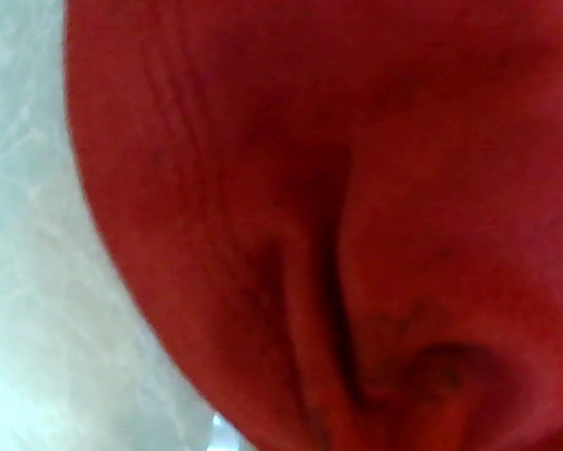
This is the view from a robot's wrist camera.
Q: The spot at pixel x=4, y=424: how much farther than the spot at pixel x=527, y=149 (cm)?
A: The spot at pixel x=4, y=424 sits 2.9 centimetres further back.
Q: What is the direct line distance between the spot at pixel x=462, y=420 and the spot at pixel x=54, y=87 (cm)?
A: Straight line: 8.6 centimetres.
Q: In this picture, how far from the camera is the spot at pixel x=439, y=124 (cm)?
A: Close to 7.7 centimetres.
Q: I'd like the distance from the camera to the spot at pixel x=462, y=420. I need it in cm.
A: That's 7.8 centimetres.
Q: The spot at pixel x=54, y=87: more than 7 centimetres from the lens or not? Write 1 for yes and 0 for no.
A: 1
